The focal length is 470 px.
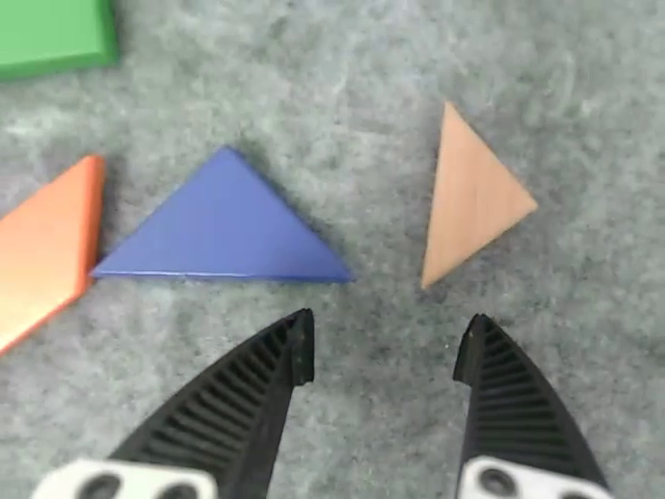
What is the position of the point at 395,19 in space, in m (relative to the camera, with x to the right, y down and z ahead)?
(0.014, -0.060, 0.123)

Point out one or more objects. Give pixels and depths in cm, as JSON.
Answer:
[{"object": "bare-wood triangle", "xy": [473, 203], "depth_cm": 11.8}, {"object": "purple triangle", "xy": [223, 234], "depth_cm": 11.9}]

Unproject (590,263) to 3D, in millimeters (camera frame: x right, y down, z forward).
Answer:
(68, 4, 128)

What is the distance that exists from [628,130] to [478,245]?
0.054m

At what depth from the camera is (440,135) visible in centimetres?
12.5

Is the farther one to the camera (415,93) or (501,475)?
(415,93)

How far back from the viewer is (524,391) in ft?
0.313

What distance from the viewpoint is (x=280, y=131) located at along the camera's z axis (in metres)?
0.123

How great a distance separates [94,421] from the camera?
0.127m

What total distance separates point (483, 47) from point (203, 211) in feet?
0.277

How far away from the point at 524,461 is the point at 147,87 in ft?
0.394

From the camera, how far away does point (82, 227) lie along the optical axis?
0.116 meters

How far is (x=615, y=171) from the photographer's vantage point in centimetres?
12.7

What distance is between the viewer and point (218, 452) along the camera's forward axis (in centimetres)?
8.1

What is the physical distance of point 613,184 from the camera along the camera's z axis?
0.417 feet

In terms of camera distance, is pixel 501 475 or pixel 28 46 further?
pixel 28 46

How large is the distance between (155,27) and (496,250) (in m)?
0.107
